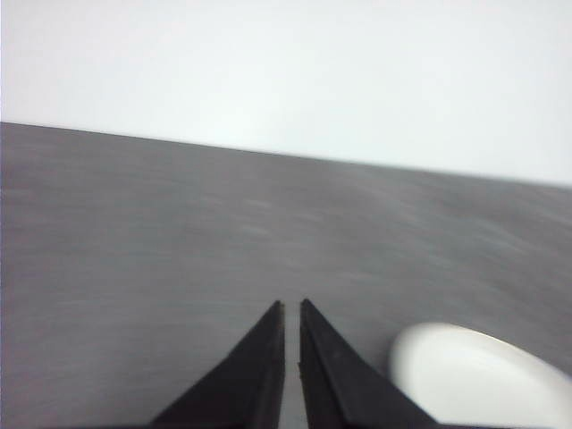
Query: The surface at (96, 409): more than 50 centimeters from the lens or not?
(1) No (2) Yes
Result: (1) No
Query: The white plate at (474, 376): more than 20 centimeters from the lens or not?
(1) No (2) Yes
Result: (2) Yes
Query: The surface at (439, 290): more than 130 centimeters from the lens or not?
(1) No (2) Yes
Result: (1) No
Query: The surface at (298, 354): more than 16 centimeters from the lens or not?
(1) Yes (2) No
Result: (1) Yes
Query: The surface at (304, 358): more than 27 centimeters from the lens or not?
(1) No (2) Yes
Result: (1) No
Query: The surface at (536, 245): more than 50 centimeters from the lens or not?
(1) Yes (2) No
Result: (1) Yes
